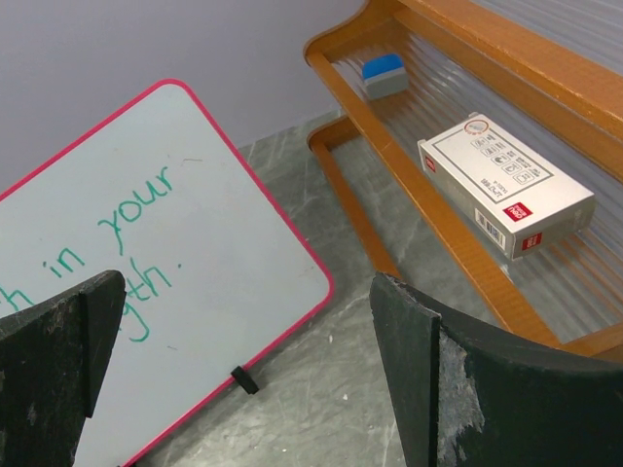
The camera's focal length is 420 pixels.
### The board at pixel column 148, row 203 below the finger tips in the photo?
no

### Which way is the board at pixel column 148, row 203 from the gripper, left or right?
left

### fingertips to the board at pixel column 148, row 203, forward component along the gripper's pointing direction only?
22.1 cm

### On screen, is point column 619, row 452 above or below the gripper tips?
below

